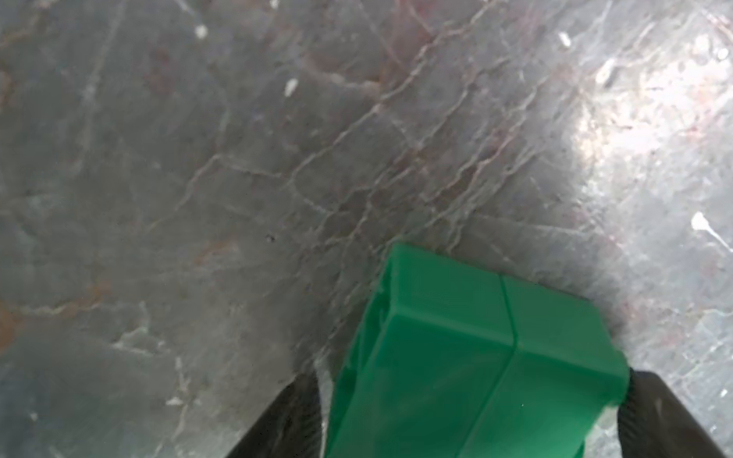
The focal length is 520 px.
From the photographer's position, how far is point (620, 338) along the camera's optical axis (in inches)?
3.80

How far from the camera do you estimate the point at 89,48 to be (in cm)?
7.4

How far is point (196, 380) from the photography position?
104mm

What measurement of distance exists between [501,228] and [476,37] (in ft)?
0.100

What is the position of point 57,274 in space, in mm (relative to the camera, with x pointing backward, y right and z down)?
(-93, -45, 5)

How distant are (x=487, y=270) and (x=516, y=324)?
1.2 centimetres

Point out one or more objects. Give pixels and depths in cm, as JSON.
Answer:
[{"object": "green lego brick", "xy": [471, 380], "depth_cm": 8.0}]

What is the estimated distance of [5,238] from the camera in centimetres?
9.0

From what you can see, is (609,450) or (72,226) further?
(609,450)

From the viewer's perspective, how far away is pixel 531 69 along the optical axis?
0.071 metres

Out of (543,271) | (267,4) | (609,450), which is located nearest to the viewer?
(267,4)

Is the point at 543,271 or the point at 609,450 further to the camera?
the point at 609,450

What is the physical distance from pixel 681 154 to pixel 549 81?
26 mm

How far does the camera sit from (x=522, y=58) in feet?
0.230

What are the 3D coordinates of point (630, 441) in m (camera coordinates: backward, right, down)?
(-0.093, 0.047, 0.035)

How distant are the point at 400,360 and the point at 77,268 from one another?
0.169 feet

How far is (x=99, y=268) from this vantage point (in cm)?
9.2

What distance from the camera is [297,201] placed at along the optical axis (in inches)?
3.33
